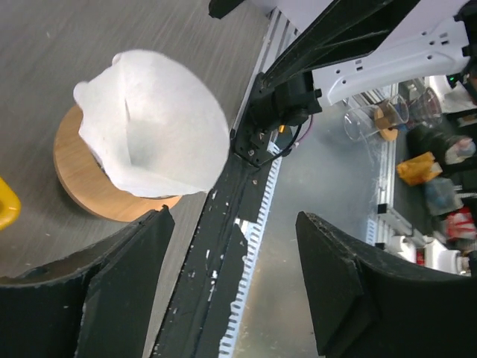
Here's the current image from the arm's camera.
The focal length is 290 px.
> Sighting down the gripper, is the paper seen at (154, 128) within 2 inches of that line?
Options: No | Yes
No
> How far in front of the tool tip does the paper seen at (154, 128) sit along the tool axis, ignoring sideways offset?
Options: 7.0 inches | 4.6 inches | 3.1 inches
4.6 inches
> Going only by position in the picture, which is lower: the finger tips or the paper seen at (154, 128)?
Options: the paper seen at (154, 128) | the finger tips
the finger tips
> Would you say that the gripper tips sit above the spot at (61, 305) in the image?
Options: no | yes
yes
